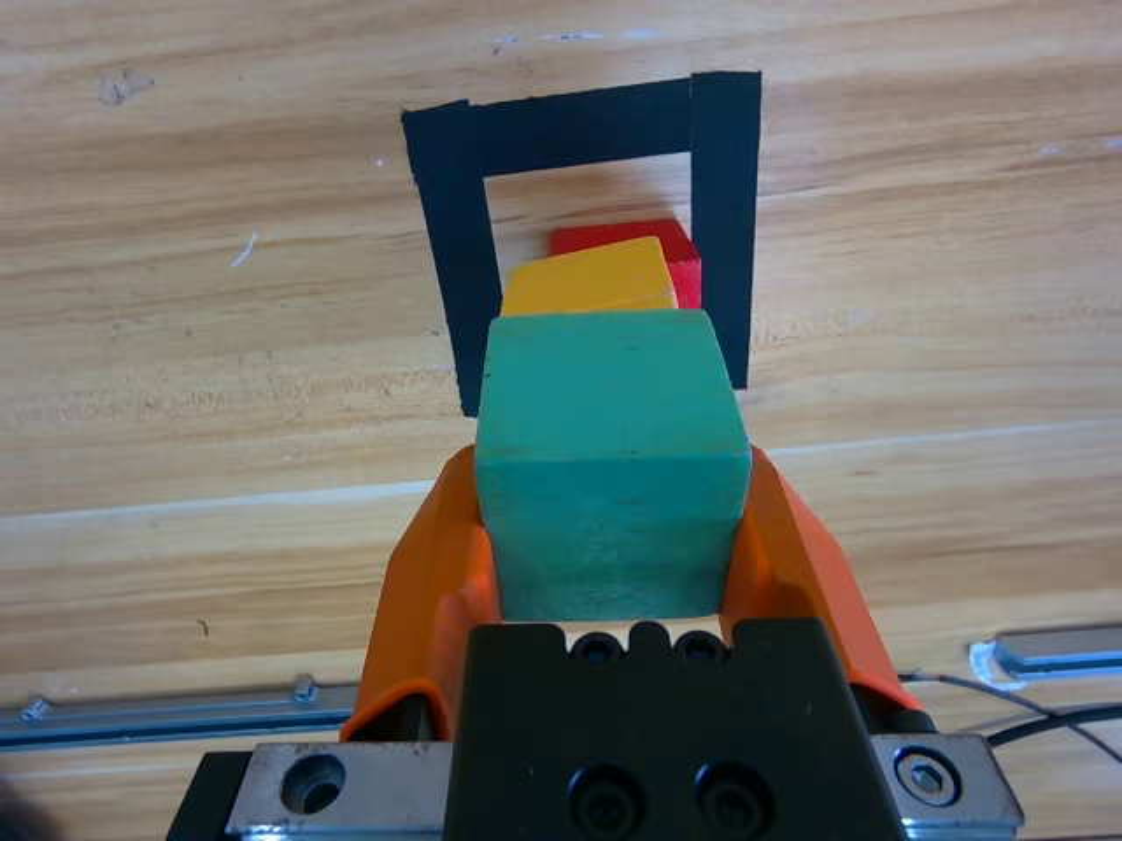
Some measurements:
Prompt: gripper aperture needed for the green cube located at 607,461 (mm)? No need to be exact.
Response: The green cube located at 607,461 has a width of 40 mm.

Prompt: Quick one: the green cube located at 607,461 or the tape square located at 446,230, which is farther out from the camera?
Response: Of the pair the tape square located at 446,230 and the green cube located at 607,461, the one farther out is the tape square.

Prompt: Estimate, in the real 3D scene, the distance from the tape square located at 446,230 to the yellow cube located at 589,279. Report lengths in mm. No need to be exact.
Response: The tape square located at 446,230 and the yellow cube located at 589,279 are 71 mm apart.

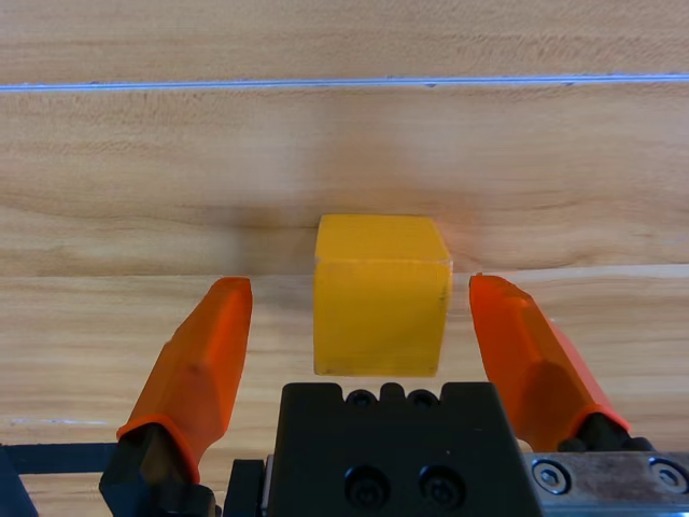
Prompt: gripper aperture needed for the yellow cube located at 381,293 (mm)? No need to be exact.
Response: The yellow cube located at 381,293 has a width of 37 mm.

